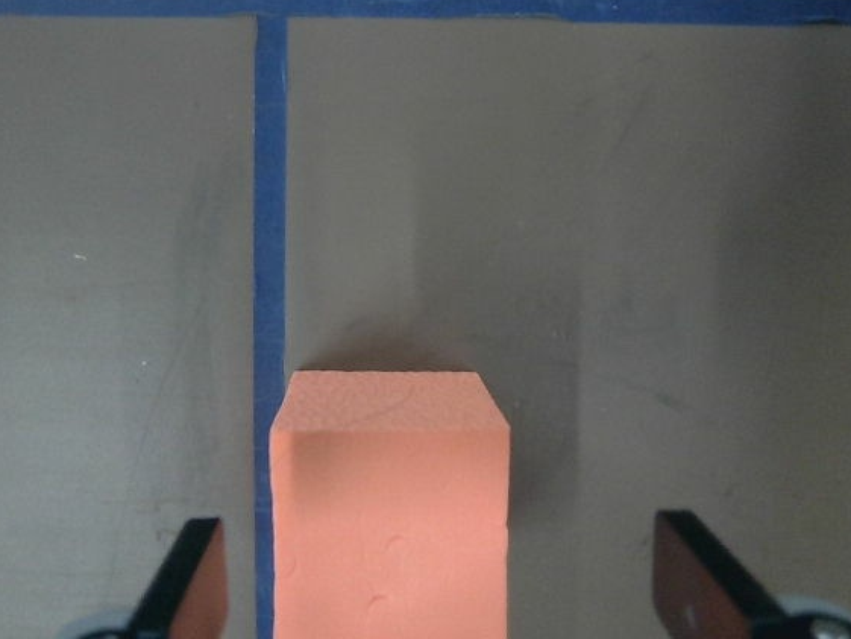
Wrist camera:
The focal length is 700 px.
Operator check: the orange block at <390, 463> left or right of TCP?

I'd say left.

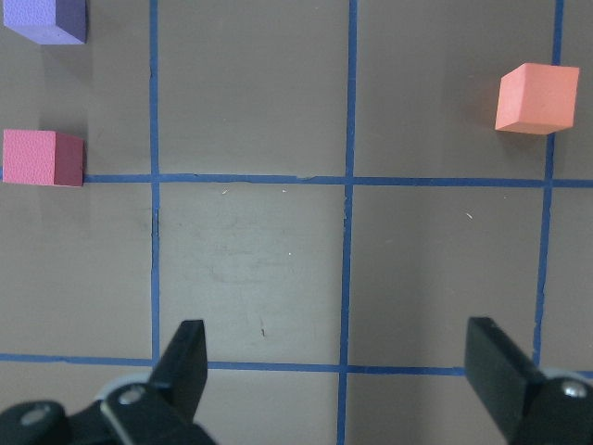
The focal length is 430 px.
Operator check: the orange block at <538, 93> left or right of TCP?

I'd say right.

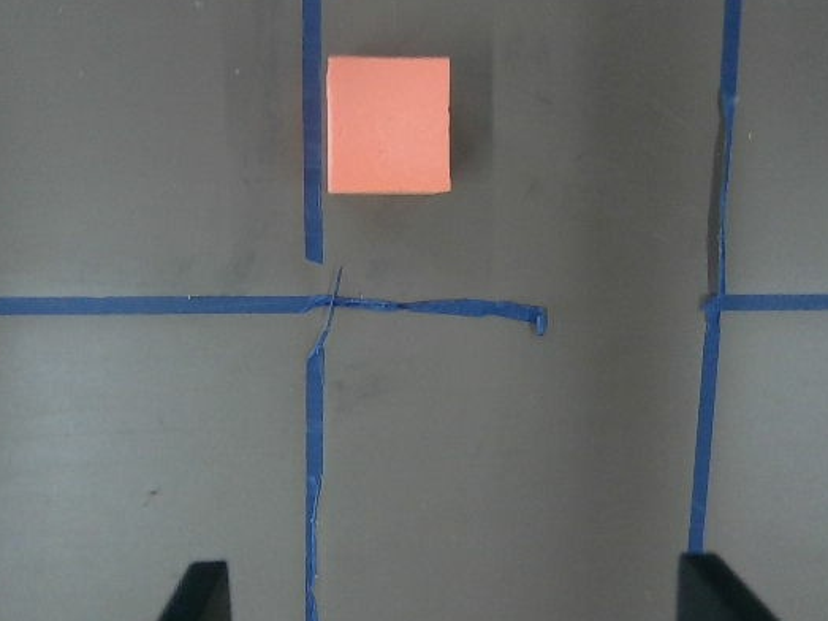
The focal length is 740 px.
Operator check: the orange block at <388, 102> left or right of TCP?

I'd say left.

